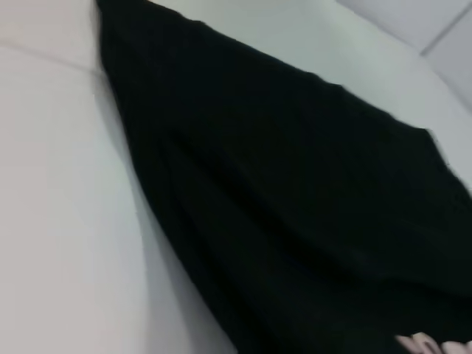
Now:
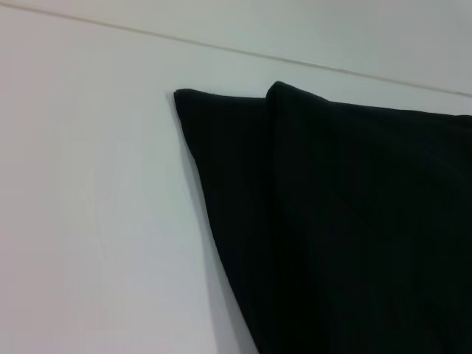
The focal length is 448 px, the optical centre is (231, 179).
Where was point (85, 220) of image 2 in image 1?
out of view
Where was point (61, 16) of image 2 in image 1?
out of view
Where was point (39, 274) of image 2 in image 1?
out of view
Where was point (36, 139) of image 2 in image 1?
out of view
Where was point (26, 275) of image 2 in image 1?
out of view
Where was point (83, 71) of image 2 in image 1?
out of view
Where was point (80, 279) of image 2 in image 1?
out of view
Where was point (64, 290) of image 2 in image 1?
out of view
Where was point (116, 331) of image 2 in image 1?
out of view
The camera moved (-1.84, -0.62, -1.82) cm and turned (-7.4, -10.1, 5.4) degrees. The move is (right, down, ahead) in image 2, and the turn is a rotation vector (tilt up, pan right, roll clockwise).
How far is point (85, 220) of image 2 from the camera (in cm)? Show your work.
Match in image 1: out of view, so can't triangulate
Estimated depth ≈ 21.3 cm
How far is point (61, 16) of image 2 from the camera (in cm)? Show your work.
Match in image 1: out of view, so can't triangulate
Estimated depth ≈ 29.6 cm
